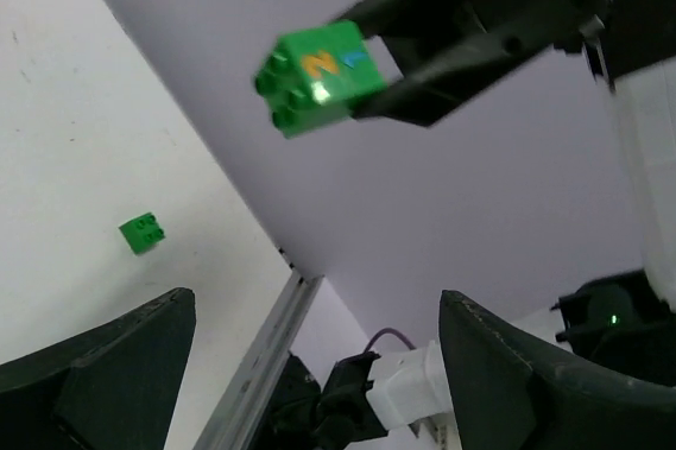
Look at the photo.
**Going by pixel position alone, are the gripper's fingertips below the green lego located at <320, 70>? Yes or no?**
Yes.

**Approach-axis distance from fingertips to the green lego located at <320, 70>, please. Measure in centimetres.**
8.1 cm.

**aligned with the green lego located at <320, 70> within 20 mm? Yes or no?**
No.

